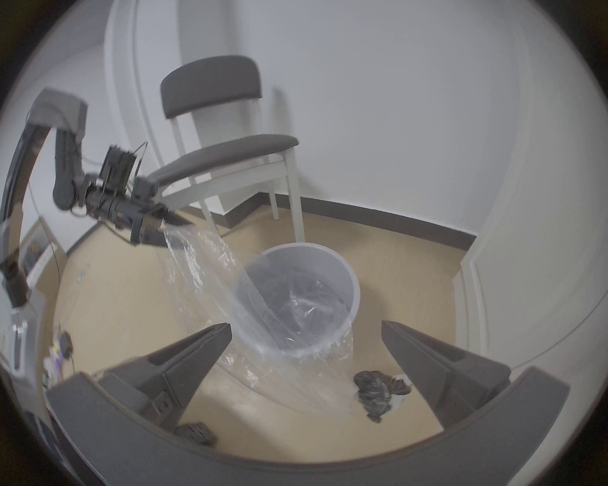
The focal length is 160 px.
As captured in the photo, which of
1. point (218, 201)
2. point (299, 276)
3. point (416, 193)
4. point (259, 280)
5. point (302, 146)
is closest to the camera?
point (259, 280)

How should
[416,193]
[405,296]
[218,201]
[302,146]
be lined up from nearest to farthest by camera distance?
[405,296]
[416,193]
[302,146]
[218,201]

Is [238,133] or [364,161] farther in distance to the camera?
[238,133]

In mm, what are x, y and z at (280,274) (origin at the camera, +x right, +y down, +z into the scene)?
(-54, 69, 359)

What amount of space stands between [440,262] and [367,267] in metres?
0.32

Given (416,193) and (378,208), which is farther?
(378,208)

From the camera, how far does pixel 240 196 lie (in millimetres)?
862

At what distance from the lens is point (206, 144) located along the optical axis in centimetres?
59.7

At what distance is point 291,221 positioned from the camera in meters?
0.86

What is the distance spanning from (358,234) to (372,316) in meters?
0.39

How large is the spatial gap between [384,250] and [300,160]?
561mm

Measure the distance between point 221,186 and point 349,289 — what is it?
35.0 centimetres

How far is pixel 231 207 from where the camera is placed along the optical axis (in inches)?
32.84

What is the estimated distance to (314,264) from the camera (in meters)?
0.36

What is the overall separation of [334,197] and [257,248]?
0.44m

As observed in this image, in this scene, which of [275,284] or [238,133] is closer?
[275,284]

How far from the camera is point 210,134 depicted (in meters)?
0.59

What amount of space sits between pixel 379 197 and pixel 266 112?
25.88 inches

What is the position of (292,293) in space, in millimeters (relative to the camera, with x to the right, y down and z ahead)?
(-28, 115, 367)

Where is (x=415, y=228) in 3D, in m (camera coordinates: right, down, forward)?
(0.504, -0.064, 0.655)

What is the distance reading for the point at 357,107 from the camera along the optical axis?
477 mm

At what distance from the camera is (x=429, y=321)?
399 mm

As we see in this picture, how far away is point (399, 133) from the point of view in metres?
0.47
